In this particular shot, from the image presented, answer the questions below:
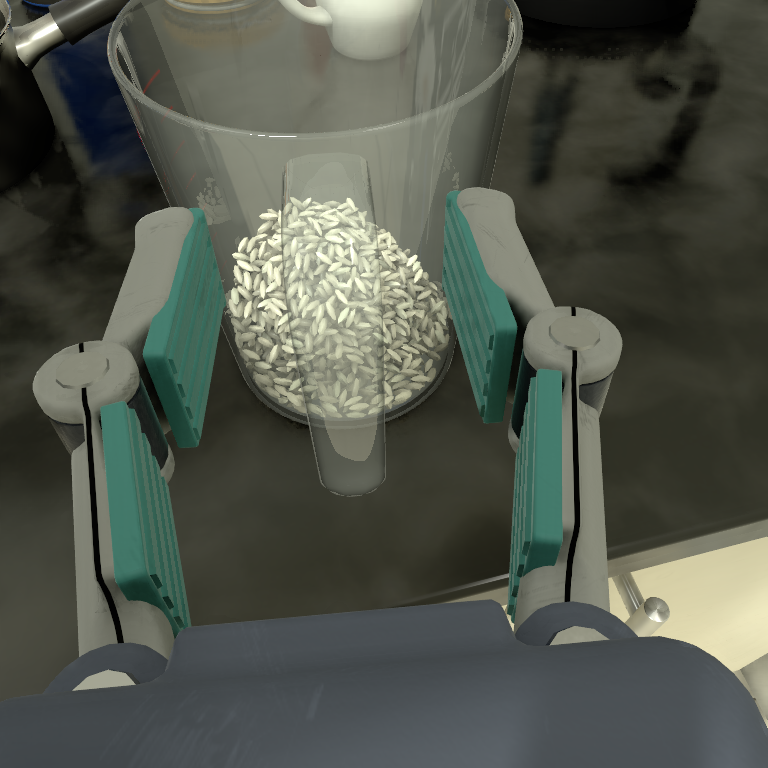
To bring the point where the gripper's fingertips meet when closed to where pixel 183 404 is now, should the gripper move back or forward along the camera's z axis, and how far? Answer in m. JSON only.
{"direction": "back", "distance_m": 0.022}

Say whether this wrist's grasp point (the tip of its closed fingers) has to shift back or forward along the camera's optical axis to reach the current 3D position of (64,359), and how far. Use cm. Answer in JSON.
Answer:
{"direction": "back", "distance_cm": 3.3}

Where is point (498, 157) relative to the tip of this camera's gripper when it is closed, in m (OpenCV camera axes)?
(0.079, -0.115, 0.259)

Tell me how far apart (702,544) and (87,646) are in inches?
9.71

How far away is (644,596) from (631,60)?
36.6 cm

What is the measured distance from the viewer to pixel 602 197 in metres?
0.370

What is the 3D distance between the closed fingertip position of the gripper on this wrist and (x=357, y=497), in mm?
143

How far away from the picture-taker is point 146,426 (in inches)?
4.16

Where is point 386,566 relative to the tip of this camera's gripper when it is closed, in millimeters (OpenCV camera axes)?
(11, 88, 110)

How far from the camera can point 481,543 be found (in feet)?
0.817

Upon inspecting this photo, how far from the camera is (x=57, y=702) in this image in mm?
55

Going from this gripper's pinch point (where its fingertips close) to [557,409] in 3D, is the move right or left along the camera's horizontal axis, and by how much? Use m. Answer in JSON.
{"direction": "right", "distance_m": 0.035}

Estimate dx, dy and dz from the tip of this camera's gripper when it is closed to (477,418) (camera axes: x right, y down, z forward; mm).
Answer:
(51, 35, 148)

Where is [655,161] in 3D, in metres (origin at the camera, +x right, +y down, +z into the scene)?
(0.160, -0.131, 0.389)

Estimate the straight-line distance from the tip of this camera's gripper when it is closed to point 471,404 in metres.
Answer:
0.163

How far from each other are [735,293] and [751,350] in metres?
0.036

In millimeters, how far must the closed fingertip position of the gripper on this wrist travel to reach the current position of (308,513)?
143

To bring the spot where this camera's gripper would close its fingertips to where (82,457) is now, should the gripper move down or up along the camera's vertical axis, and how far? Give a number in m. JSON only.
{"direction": "down", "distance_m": 0.031}

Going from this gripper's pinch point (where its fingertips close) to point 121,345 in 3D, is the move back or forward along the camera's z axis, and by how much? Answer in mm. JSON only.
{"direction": "back", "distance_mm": 30}

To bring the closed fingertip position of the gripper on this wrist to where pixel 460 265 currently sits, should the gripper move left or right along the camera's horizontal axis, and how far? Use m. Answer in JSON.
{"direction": "right", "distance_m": 0.026}
